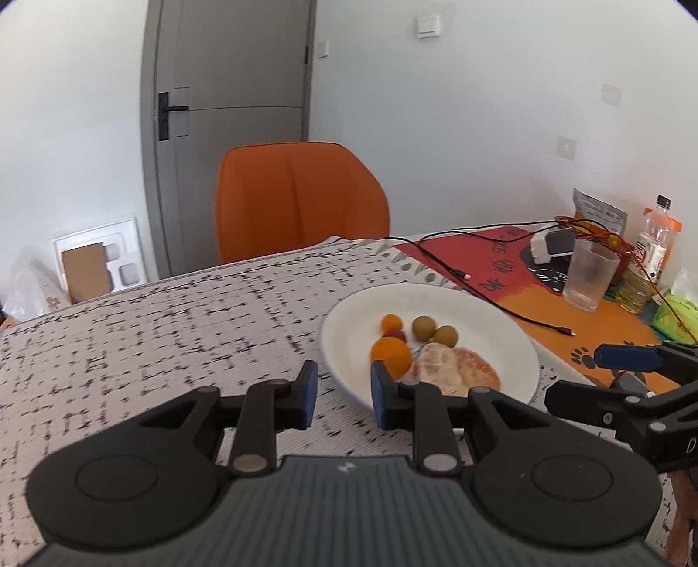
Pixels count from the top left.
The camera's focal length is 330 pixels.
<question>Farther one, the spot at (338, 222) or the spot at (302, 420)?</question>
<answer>spot at (338, 222)</answer>
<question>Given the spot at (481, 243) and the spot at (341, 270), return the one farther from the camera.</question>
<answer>spot at (481, 243)</answer>
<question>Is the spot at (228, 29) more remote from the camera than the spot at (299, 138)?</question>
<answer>no</answer>
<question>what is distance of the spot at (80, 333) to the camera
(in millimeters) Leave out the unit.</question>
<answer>294</answer>
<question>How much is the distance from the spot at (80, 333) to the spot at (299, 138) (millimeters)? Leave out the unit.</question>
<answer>1608</answer>
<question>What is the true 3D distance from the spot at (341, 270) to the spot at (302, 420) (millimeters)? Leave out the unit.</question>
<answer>372</answer>
